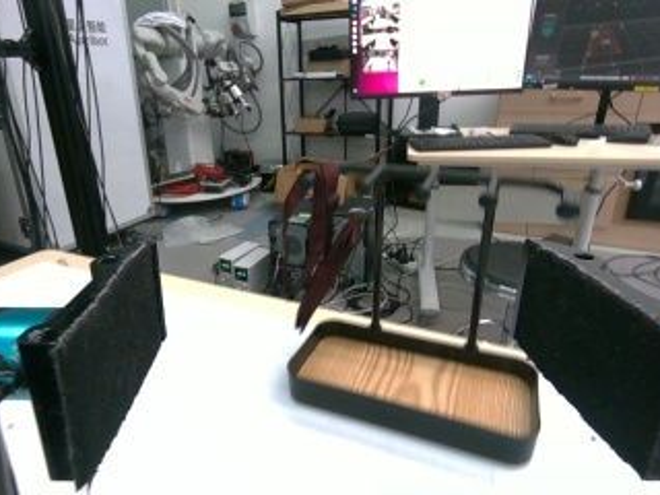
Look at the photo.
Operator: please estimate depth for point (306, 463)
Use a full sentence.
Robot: The distance between the camera and point (306, 463) comes out to 0.33 metres.
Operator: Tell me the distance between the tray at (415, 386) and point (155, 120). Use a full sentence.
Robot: The real-world distance between the tray at (415, 386) and point (155, 120) is approximately 3.16 metres.
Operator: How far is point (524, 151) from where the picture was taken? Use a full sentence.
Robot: The range from the camera to point (524, 151) is 1.43 metres.
